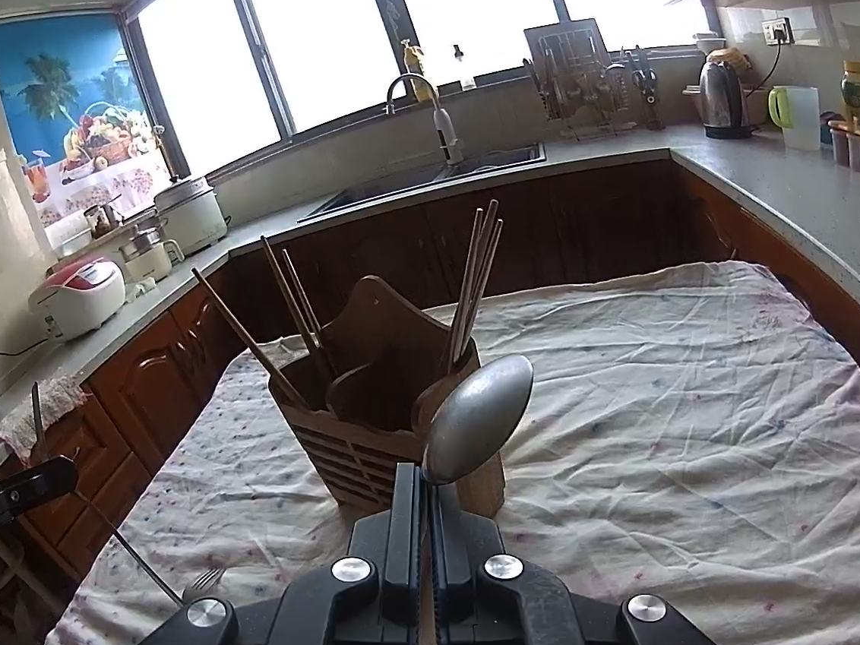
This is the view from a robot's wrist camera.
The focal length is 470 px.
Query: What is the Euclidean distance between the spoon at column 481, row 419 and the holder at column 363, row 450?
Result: about 217mm
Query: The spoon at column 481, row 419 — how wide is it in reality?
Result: about 18mm
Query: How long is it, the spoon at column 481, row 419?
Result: about 37mm
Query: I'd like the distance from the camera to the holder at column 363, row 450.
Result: about 311mm
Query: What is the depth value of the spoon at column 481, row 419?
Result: about 107mm
